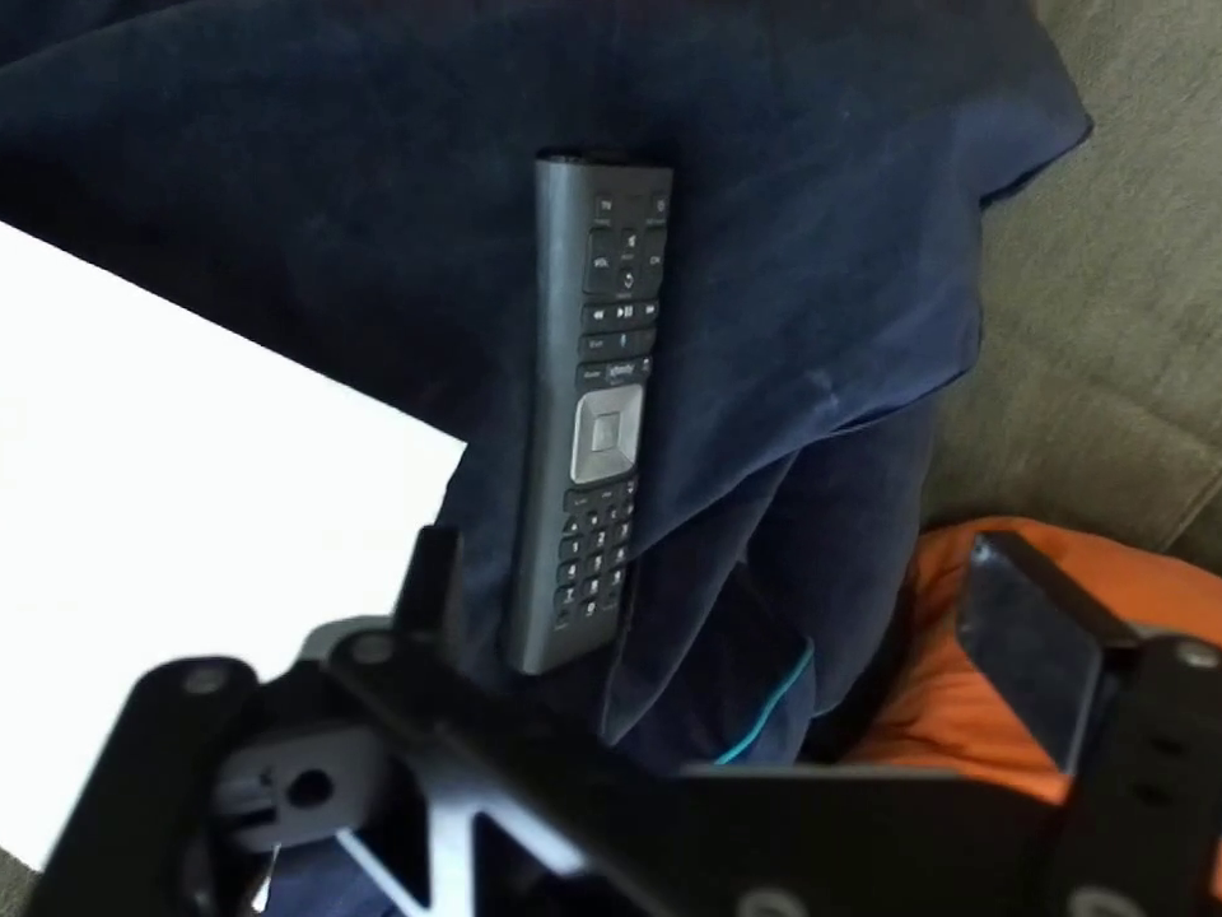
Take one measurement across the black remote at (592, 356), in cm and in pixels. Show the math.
True size ≈ 18.0 cm
Endpoints: (572, 658), (605, 161)
Size in pixels = √((605 - 572)² + (658 - 161)²) = 498 px
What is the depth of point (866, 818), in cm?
9.0
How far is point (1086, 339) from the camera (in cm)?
55.4
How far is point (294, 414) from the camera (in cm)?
29.1
